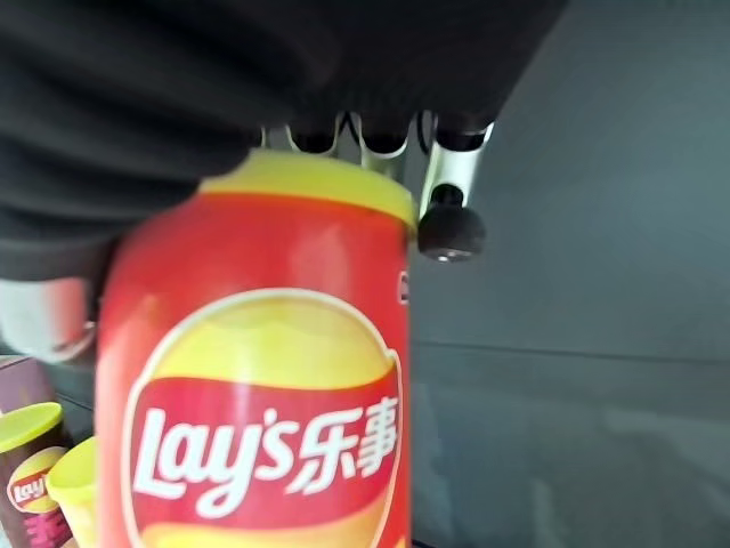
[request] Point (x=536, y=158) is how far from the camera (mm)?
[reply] 186
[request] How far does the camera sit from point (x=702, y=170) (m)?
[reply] 0.153
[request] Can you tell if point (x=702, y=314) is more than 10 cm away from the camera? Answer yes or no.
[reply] Yes.
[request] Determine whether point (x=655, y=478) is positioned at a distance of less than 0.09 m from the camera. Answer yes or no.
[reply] No.
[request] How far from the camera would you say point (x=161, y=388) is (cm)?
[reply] 6.4
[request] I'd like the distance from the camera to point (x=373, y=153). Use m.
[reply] 0.123
